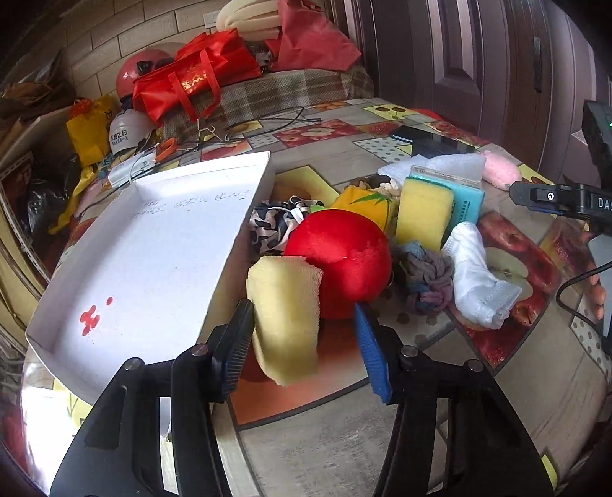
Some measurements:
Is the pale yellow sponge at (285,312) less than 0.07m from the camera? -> No.
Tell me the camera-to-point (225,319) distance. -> About 0.137m.
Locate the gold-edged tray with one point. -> Gold-edged tray not found.
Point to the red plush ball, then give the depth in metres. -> (342,254), 0.112m
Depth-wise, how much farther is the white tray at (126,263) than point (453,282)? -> About 0.083m.
